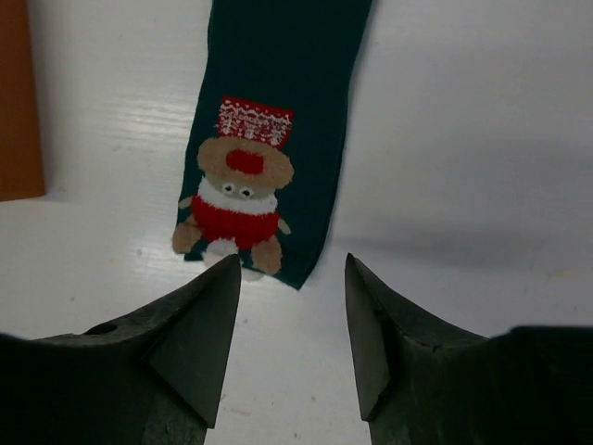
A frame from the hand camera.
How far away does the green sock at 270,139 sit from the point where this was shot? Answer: ~19.9 centimeters.
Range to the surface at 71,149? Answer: ~22.8 centimeters.
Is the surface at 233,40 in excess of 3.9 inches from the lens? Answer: Yes.
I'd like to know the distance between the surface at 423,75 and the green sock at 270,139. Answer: ~8.8 centimeters.
